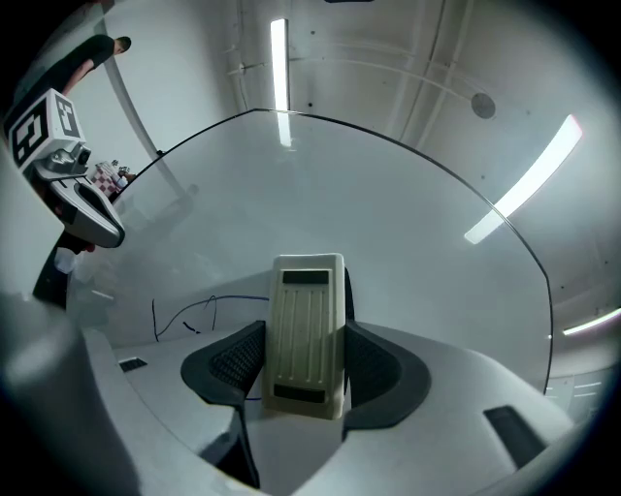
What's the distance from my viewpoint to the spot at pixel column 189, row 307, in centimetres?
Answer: 11.3 cm
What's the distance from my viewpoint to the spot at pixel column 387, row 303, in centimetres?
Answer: 12.1 cm
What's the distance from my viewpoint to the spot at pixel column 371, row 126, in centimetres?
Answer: 146.7 cm
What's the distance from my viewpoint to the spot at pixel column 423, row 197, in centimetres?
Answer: 19.6 cm
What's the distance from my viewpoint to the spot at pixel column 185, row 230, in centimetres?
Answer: 15.7 cm
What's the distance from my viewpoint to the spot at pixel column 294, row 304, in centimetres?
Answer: 9.4 cm
